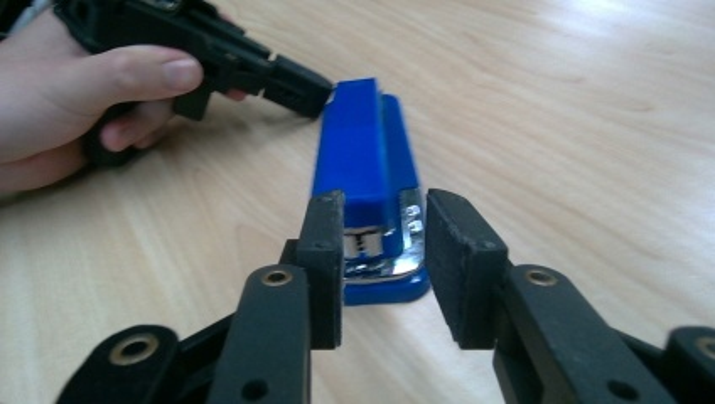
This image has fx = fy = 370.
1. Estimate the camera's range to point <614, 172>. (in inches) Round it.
7
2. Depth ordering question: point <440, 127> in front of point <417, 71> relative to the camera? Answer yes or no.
yes
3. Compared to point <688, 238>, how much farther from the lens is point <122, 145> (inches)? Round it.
2
